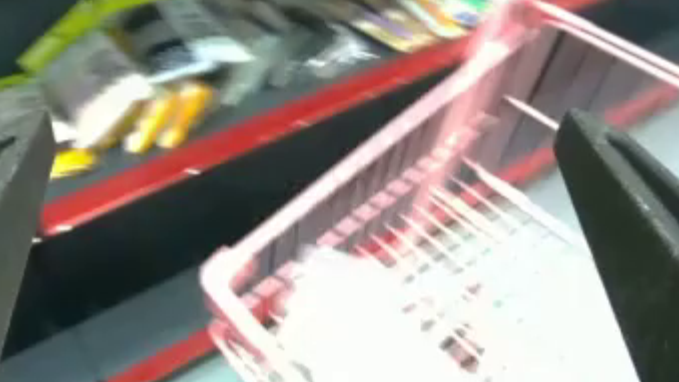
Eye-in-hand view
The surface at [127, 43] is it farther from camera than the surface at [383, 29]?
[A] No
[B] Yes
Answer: A
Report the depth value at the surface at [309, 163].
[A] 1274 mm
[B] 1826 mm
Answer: A
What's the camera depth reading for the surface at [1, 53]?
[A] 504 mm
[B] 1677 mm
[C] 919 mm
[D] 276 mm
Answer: C
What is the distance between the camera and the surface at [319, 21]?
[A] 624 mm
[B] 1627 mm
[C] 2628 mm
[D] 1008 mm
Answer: D
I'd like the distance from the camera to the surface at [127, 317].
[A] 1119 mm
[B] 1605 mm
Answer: A
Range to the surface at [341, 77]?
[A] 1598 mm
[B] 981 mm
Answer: B
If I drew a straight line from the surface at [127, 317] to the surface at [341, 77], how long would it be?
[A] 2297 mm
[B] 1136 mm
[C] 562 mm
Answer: C
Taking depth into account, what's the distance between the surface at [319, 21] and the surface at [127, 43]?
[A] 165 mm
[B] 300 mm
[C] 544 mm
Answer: B
